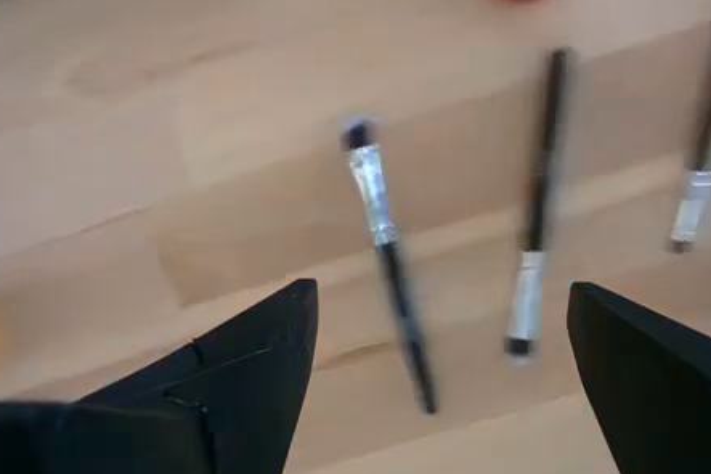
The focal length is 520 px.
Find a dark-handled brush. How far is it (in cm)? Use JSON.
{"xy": [358, 140], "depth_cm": 21.5}
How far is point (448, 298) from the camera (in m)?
0.231
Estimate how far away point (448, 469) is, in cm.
24.8
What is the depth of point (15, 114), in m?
0.214
